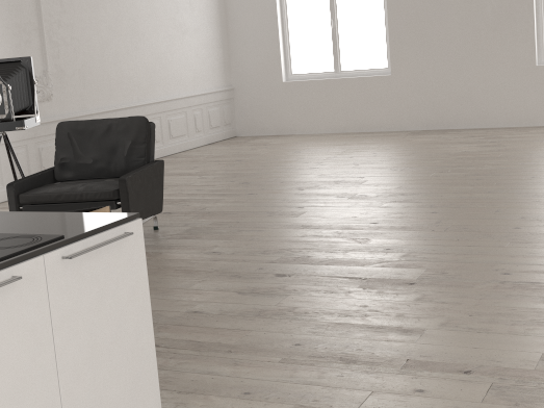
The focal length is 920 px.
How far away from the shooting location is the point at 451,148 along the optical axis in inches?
441

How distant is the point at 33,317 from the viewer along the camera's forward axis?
2892 millimetres

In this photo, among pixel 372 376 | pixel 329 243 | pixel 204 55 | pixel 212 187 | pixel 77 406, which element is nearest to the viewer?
pixel 77 406

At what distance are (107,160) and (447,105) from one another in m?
7.03

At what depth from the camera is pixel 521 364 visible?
4055mm

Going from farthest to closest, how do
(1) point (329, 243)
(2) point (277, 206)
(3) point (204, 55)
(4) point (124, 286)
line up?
(3) point (204, 55) > (2) point (277, 206) > (1) point (329, 243) > (4) point (124, 286)

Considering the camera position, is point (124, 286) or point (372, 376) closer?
point (124, 286)

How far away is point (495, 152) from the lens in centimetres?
1055

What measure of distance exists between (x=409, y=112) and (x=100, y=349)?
10746mm

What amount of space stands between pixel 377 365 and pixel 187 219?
409 centimetres

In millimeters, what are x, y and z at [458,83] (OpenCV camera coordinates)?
(2633, -1704, 13091)

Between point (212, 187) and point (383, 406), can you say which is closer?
point (383, 406)

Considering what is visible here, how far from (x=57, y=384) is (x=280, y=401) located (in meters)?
1.15

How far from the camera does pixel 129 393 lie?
3.38m

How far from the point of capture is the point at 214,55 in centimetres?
1411

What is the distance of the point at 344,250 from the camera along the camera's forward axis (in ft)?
21.1

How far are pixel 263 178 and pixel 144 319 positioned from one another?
21.7 feet

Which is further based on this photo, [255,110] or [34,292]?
[255,110]

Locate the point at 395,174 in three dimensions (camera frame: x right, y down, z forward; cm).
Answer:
(128, -31, 957)

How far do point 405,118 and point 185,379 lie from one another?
388 inches

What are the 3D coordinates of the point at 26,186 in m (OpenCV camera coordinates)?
(-1.90, -0.13, 7.04)

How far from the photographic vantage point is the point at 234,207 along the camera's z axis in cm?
841

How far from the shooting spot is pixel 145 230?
25.2ft
